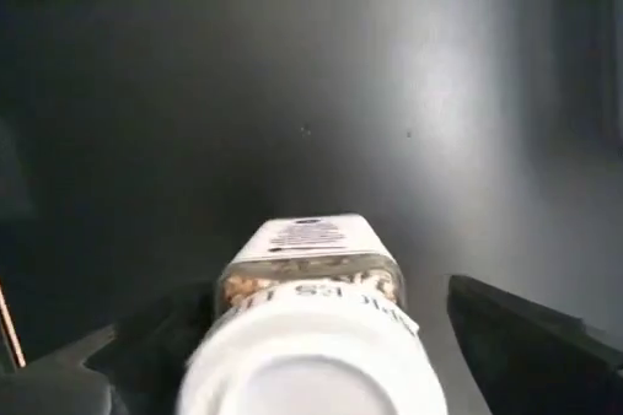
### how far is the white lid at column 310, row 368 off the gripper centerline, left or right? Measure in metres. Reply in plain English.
Around 0.008 metres to the left.

